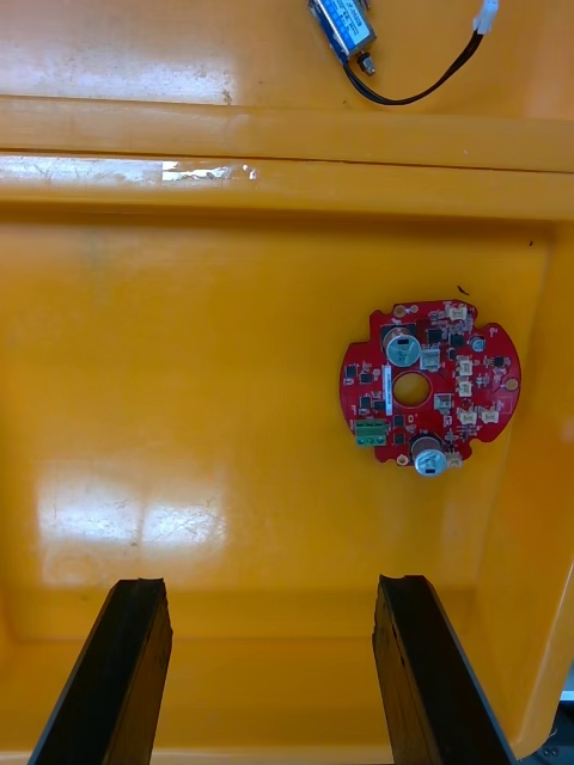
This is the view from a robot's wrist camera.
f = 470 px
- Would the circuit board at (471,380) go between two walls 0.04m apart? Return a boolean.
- false
